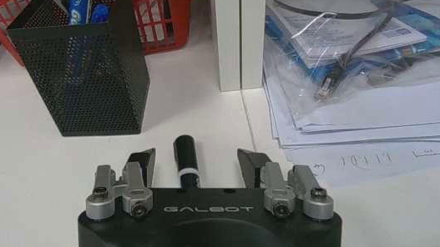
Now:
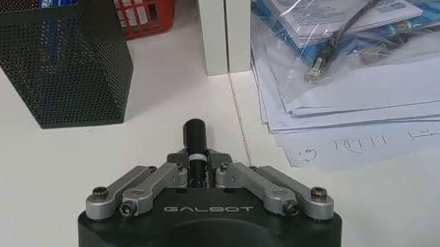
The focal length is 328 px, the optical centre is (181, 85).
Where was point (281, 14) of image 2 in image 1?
[293, 36]
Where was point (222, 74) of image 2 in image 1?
[235, 90]
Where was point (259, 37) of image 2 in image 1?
[271, 57]
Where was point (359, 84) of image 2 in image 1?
[366, 104]
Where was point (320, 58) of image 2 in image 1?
[329, 79]
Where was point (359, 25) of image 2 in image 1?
[366, 48]
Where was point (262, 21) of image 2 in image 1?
[274, 42]
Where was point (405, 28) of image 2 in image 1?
[410, 53]
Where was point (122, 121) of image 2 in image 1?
[139, 132]
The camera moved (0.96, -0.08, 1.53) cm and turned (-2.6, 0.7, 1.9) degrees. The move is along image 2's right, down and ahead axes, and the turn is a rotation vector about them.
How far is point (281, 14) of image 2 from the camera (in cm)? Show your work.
Same point in image 1: (293, 36)
Lens distortion: small
Corrected for the turn = (293, 36) rotated by (2.6, -0.7, -1.9) degrees = (287, 17)
Disparity in x = 287 - 281 = 6 px, too small to triangulate
Depth by eye ~ 27.1 cm
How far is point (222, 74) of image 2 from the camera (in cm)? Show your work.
Same point in image 1: (235, 90)
Lens distortion: small
Corrected for the turn = (235, 90) rotated by (2.6, -0.7, -1.9) degrees = (231, 73)
Disparity in x = 231 - 222 = 9 px, too small to triangulate
Depth by eye ~ 28.8 cm
